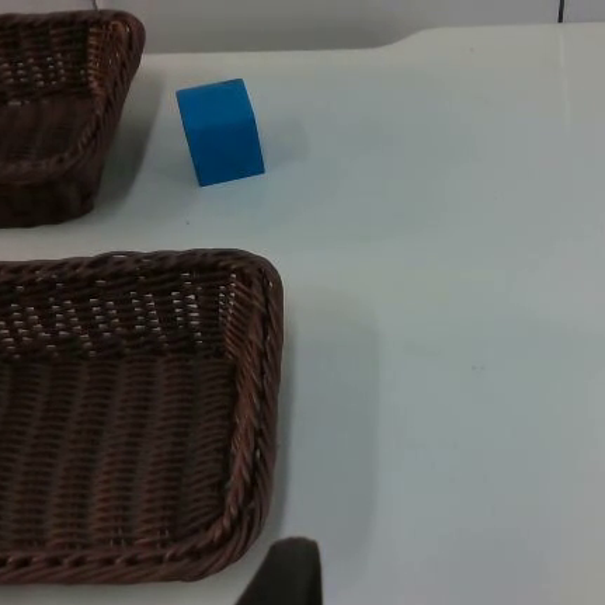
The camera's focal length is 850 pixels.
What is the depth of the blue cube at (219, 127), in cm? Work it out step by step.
Actual size ≈ 6.6 cm
Opposite edges: (210, 85), (231, 179)
Apparent size = √((231 − 210)² + (179 − 85)²) = 96 px
Depth = focal length × actual size / apparent size = 850 × 6.6 / 96 = 58.4 cm
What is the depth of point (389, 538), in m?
0.428
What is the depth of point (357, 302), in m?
0.534
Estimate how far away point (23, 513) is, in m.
0.442
